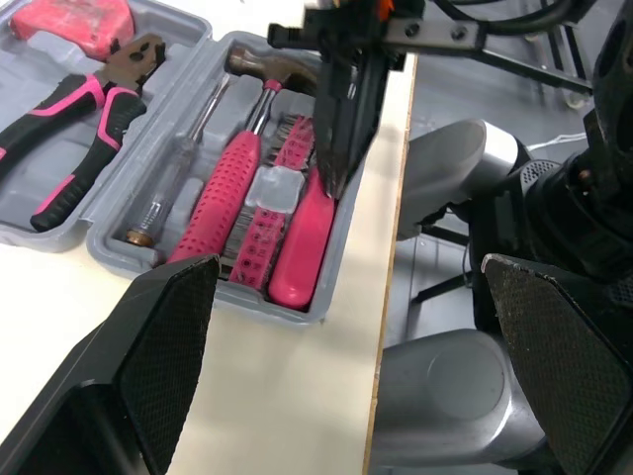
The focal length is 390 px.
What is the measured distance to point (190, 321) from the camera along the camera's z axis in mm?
80

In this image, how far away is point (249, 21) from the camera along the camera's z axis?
1.034 feet

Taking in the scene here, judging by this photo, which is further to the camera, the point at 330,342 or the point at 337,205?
the point at 337,205

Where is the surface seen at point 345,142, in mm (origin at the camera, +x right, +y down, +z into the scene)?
(14, -47, 198)

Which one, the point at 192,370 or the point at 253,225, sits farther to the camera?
the point at 253,225

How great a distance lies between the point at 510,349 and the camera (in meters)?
0.091

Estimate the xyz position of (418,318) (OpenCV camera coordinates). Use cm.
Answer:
(26.0, 21.2, 100.0)

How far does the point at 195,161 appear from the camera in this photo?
0.225m

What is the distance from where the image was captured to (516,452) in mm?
249

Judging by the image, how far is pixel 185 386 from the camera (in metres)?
0.077

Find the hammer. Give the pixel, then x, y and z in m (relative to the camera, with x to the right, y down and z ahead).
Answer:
(229, 178), at (-0.048, -0.032, 0.215)

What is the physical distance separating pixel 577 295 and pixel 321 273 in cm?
13.8

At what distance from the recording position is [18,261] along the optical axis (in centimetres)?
17.8

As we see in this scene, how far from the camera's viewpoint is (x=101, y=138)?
0.694ft

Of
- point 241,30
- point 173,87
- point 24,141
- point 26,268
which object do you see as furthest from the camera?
point 241,30

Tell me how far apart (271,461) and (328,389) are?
39mm

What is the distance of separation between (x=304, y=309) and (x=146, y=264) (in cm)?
7.6

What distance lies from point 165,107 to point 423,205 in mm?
280
